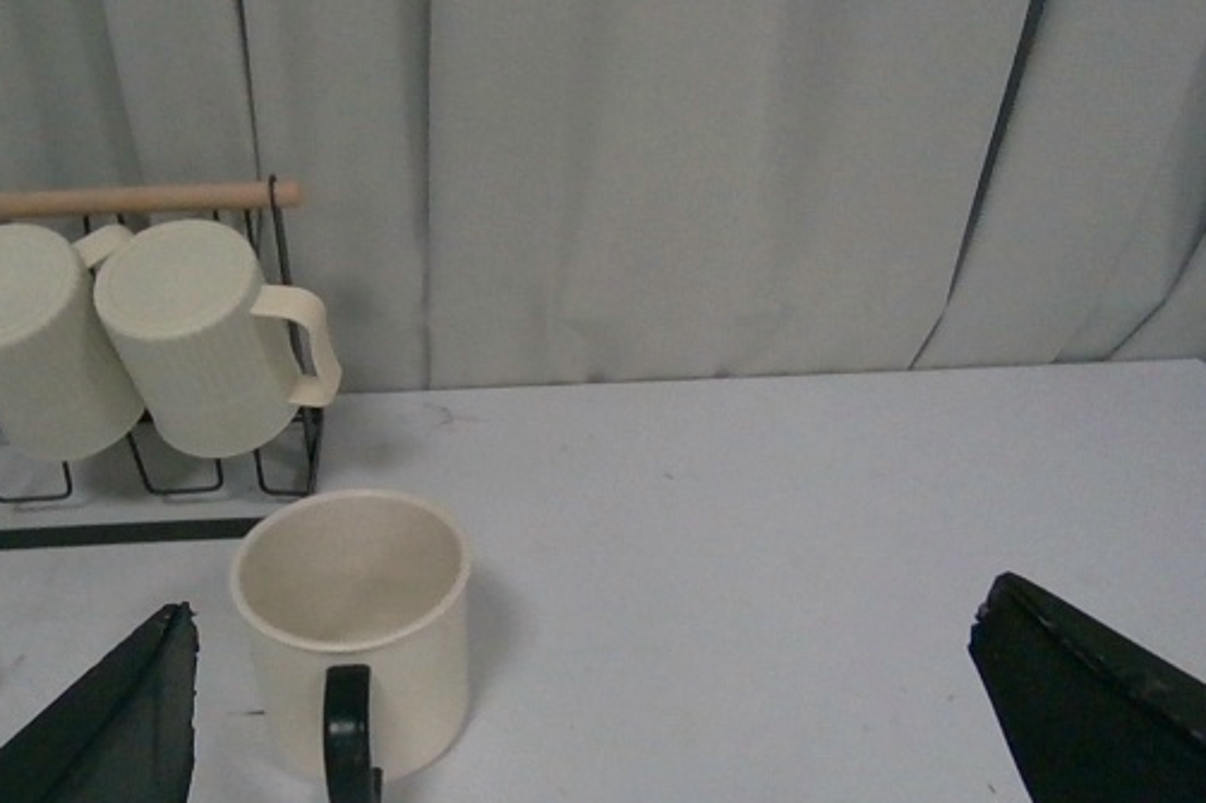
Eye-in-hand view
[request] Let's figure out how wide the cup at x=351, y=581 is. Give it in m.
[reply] 0.082 metres.
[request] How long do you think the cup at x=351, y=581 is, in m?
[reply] 0.119 metres.
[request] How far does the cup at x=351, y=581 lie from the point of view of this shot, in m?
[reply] 0.441 metres.
